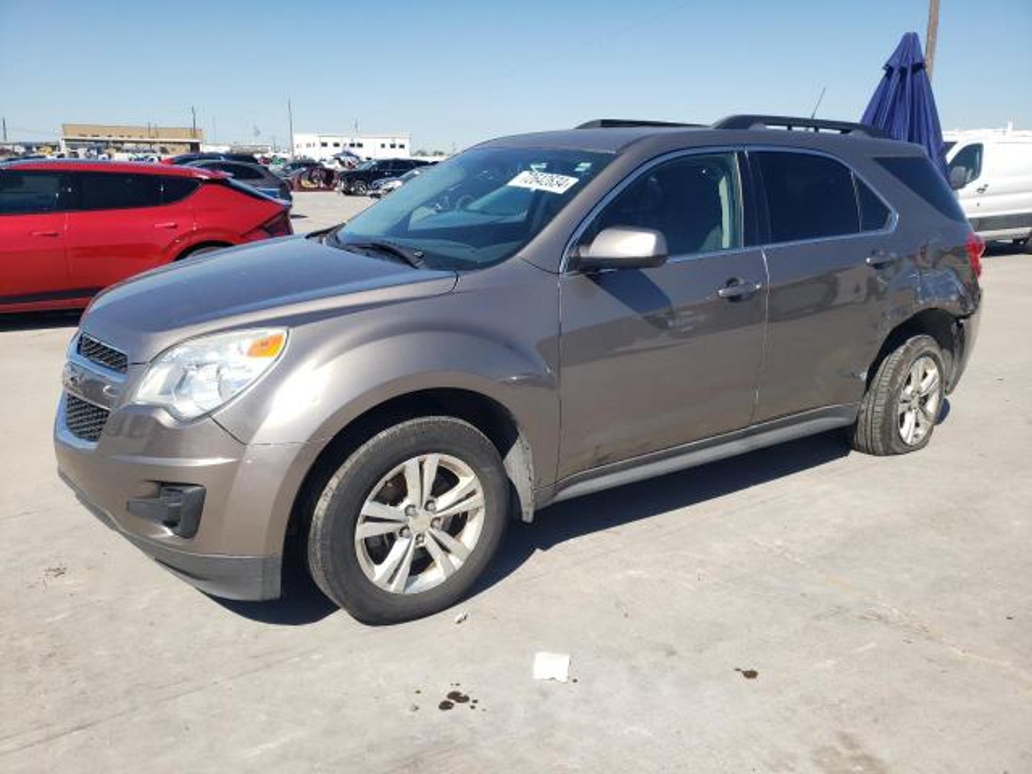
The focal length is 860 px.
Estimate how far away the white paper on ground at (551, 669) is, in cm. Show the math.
Edges: (532, 667), (570, 667)
Physical size ≈ 12.4 cm
Size in pixels = 570 − 532 = 38 px
Distance from the camera = focal length × physical size ÷ size in pixels = 860 × 12.4 ÷ 38 = 280.6 cm
